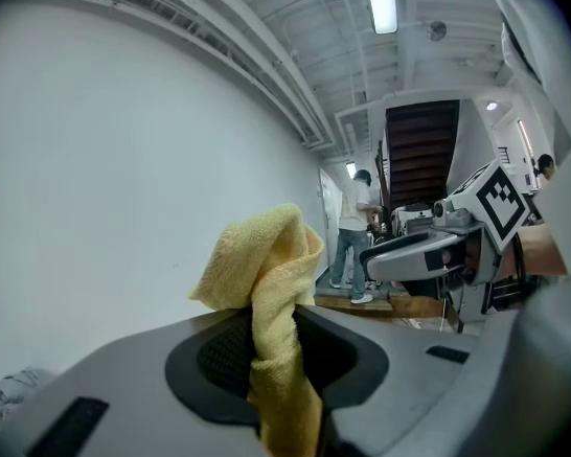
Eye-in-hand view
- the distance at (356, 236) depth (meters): 1.740
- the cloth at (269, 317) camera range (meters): 0.091
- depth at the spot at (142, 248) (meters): 0.536
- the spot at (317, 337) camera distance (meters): 0.078
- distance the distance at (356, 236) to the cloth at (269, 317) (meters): 1.842
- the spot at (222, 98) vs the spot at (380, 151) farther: spot at (380, 151)
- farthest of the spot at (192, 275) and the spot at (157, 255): spot at (192, 275)
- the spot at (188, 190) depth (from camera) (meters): 0.768
